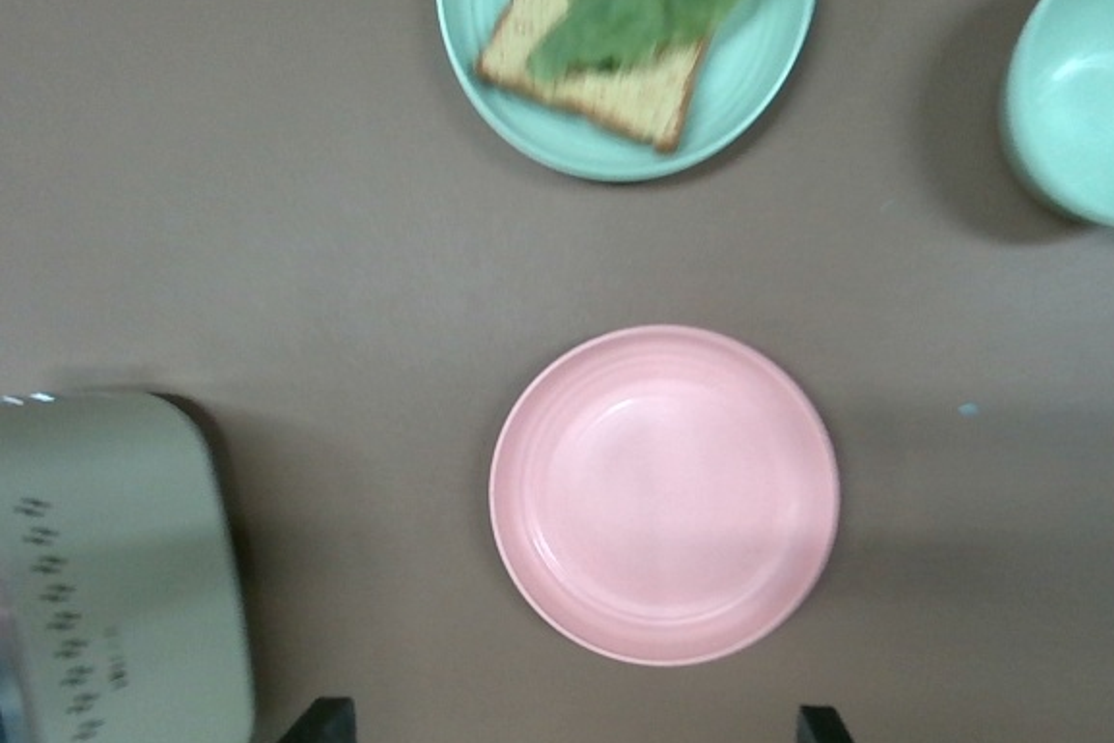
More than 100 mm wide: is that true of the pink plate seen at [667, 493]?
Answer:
Yes
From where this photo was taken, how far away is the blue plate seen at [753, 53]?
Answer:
Roughly 402 mm.
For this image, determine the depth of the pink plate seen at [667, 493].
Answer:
Somewhere near 450 mm.
